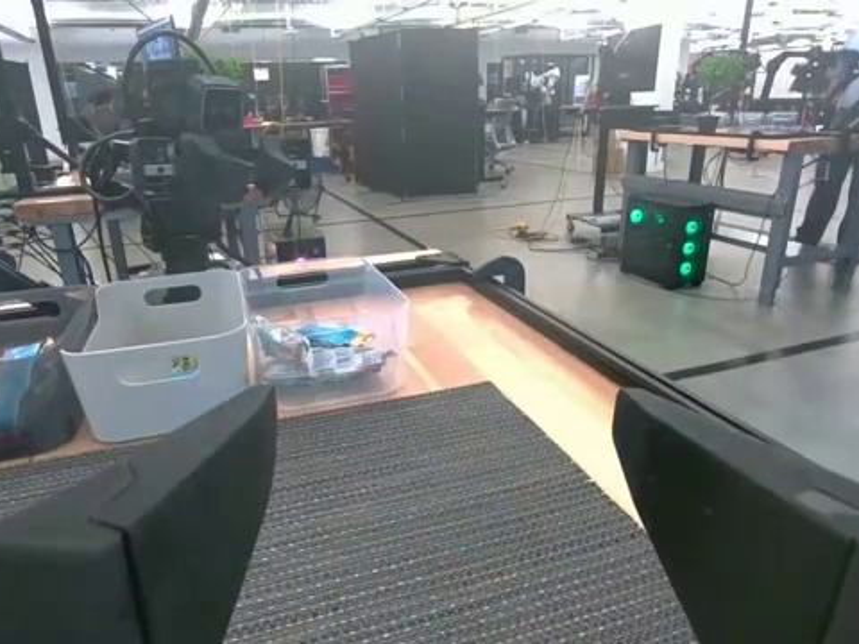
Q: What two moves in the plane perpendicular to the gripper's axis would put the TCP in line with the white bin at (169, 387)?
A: Left 189 mm; down 147 mm
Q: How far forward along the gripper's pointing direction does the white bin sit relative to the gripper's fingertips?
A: 300 mm
